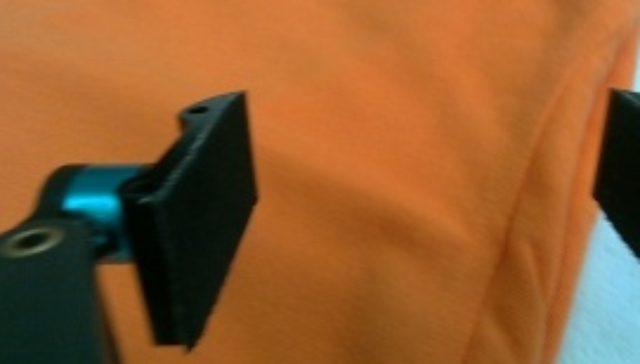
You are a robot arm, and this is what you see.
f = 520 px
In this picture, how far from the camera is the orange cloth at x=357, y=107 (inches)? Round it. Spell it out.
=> Seven inches
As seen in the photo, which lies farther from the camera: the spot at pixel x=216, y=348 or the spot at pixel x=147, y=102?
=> The spot at pixel x=147, y=102
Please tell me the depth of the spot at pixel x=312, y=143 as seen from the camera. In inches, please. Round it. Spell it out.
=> Seven inches
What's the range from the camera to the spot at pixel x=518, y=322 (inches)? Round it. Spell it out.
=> Five inches
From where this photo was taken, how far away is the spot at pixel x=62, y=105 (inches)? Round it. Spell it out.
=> Seven inches
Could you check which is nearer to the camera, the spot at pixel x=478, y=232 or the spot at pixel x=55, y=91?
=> The spot at pixel x=478, y=232
